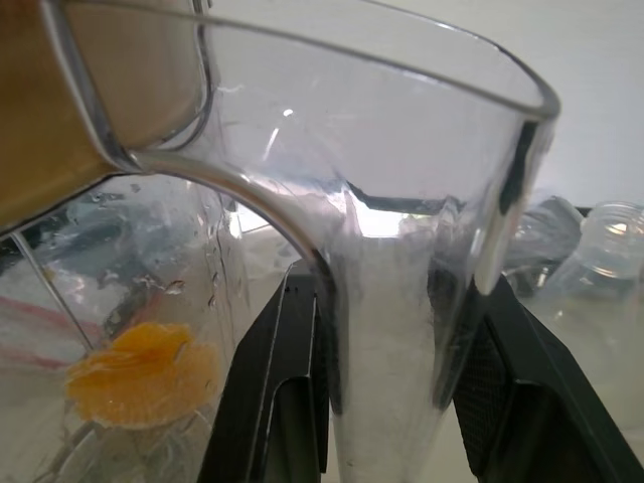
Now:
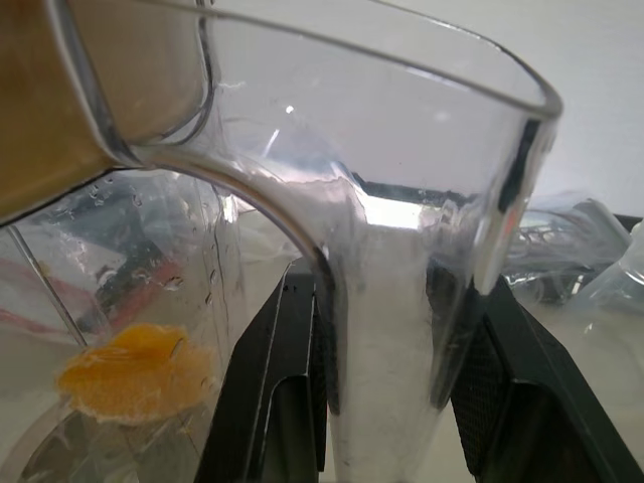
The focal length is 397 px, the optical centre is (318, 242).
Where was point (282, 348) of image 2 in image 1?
on the gripper
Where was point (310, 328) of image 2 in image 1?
on the gripper
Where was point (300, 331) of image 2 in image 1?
on the gripper
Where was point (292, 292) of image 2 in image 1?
on the gripper
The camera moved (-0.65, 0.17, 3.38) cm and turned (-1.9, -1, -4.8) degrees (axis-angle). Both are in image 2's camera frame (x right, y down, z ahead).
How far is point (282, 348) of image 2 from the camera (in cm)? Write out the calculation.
In image 1: it moves with the camera, so can't triangulate
Depth ≈ 6.4 cm
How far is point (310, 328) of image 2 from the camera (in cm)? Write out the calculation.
In image 1: it moves with the camera, so can't triangulate
Depth ≈ 6.7 cm
